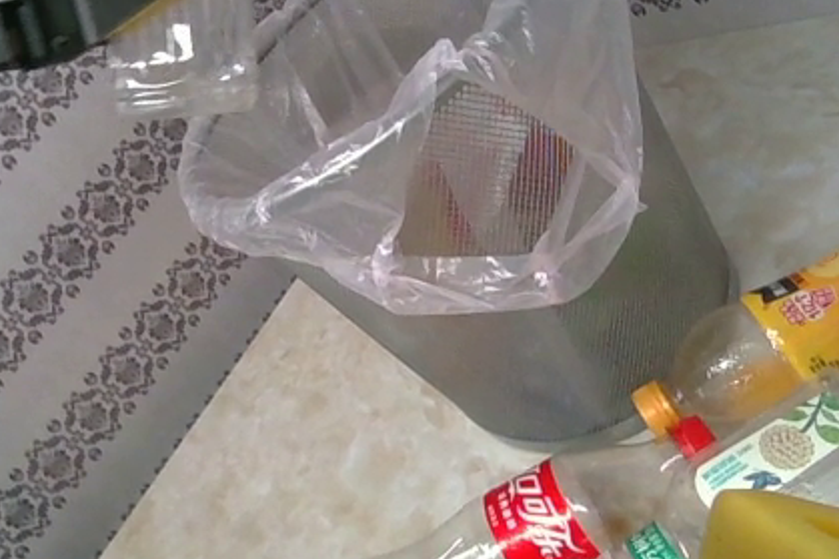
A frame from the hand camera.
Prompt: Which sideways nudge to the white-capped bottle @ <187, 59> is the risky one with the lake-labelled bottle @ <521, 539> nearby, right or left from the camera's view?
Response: Right.

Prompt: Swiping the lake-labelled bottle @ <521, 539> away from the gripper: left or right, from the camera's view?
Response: Right.

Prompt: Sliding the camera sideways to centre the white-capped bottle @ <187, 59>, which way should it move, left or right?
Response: Left.

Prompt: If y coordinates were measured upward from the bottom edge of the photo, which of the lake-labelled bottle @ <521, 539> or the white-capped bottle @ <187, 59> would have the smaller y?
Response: The lake-labelled bottle.

